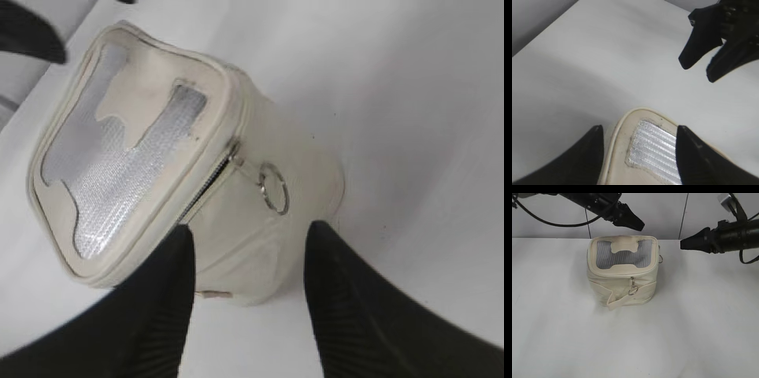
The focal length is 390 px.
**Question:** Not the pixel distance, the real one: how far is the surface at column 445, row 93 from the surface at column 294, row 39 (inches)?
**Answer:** About 5.2 inches.

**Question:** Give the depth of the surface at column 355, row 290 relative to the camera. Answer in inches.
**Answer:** About 3.2 inches.

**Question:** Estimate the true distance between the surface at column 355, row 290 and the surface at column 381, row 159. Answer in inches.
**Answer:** About 6.8 inches.

